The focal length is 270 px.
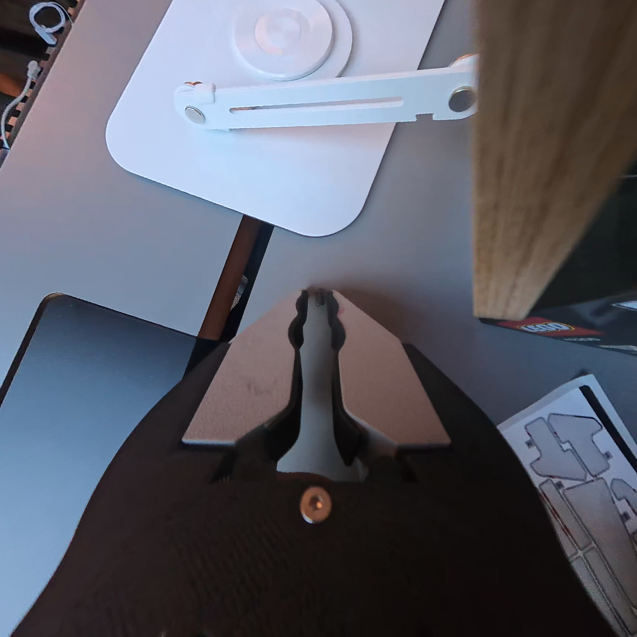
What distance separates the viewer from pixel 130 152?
0.166m

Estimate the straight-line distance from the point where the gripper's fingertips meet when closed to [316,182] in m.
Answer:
0.068

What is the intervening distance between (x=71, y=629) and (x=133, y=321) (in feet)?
0.478

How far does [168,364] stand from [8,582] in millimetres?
135

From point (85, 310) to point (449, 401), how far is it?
0.638ft

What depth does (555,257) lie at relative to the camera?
0.034 m

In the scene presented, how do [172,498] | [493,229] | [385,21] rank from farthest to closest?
[385,21] > [172,498] > [493,229]

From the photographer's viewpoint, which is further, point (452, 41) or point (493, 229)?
point (452, 41)

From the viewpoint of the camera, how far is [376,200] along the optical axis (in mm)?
162

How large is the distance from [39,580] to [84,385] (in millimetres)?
100

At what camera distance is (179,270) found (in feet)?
0.524

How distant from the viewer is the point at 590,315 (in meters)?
0.100

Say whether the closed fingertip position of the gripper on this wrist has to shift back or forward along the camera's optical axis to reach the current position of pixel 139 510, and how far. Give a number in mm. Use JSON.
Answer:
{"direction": "back", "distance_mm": 100}

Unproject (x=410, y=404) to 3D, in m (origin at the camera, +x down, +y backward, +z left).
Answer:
(0.024, -0.074, -0.025)

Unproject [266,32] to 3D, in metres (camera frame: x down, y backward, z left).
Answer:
(-0.176, -0.164, 0.032)

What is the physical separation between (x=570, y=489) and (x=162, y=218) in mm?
275

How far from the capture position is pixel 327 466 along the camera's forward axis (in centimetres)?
14.5

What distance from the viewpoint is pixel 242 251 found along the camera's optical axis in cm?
16.0

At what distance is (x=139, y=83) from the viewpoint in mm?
171

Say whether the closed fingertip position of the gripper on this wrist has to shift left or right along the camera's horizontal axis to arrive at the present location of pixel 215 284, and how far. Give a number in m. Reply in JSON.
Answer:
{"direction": "left", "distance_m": 0.060}

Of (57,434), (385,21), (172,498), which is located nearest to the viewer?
(172,498)

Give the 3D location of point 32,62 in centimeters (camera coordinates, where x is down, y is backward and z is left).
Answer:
(-98.0, -102.2, 109.6)

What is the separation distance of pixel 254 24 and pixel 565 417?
294 millimetres

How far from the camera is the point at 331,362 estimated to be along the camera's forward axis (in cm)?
15.2

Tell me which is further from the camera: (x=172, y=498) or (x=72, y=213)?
(x=72, y=213)

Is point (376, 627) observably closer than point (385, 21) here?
Yes

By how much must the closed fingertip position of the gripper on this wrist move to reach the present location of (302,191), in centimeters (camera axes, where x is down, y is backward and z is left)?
(-6.2, -0.9, 0.9)
